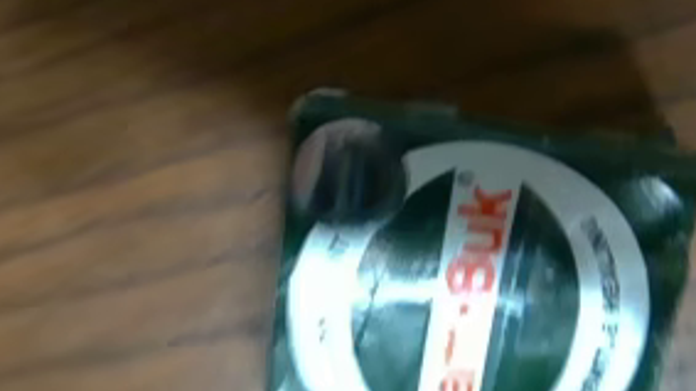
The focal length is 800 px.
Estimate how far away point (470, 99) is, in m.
0.14
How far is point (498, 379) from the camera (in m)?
0.12
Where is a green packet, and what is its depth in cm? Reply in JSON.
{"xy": [485, 256], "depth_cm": 11.6}
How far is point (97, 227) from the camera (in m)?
0.16
